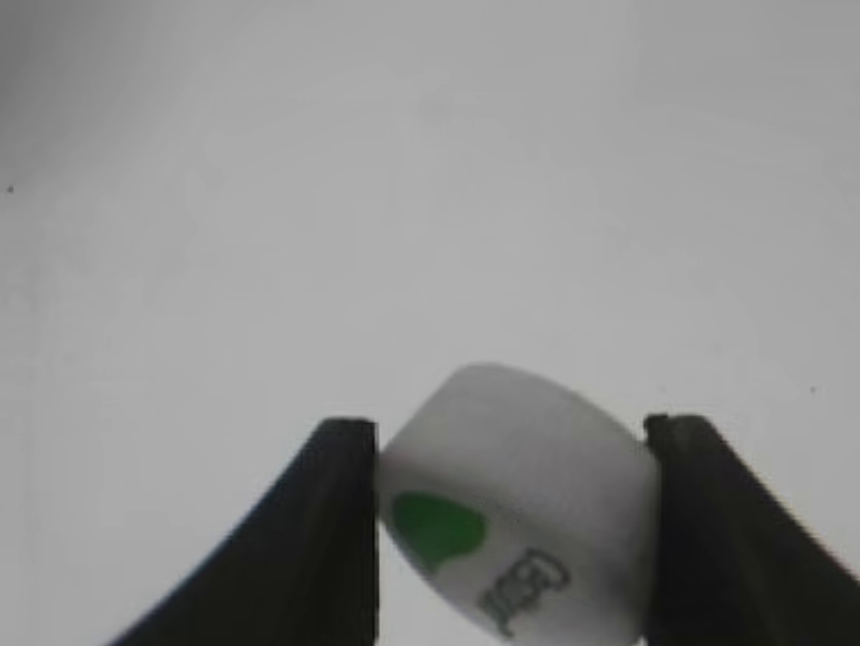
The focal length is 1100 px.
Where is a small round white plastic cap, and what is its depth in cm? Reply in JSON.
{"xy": [518, 495], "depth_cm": 10.5}
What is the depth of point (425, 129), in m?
0.231
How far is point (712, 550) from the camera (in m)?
0.090
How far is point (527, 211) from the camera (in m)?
0.229
